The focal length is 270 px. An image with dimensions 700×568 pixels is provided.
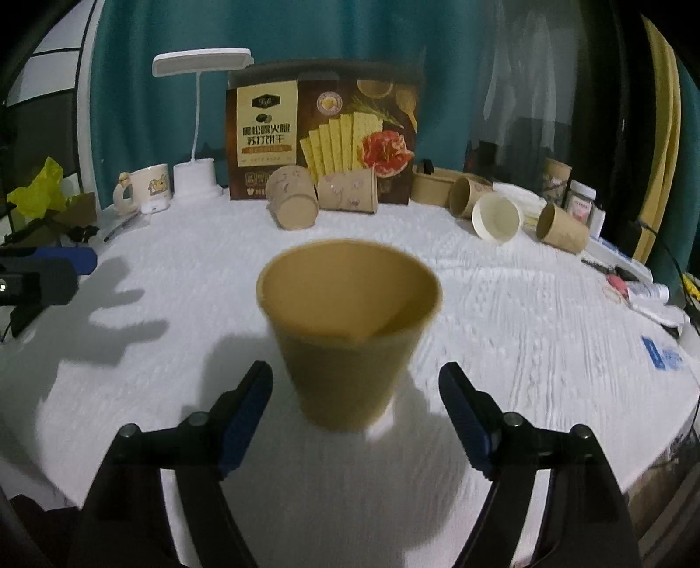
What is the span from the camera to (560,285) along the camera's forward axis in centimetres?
27.1

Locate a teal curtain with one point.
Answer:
(153, 88)

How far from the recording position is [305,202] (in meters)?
0.322

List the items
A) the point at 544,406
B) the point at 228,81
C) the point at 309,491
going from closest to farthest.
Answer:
the point at 309,491 → the point at 544,406 → the point at 228,81

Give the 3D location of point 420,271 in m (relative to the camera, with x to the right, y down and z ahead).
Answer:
(0.030, -0.009, 0.120)

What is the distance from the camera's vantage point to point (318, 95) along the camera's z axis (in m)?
0.345

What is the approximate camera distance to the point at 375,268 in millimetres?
136

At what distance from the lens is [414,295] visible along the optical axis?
4.85 inches

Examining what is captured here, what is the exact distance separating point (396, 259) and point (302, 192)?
0.232 meters

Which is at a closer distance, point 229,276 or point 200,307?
point 200,307

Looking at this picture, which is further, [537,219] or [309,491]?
[537,219]

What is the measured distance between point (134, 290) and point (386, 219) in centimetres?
35.0

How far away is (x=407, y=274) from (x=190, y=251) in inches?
10.99

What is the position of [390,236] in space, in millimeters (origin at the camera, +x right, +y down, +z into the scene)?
(47, -72, 339)

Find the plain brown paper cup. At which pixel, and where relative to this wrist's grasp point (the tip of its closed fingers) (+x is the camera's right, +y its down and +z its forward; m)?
[350,323], offset (-0.003, -0.019, 0.019)

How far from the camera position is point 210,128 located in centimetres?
45.8

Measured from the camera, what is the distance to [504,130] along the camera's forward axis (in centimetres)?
86.2

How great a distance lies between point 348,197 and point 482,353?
292mm

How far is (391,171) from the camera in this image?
1.399 ft
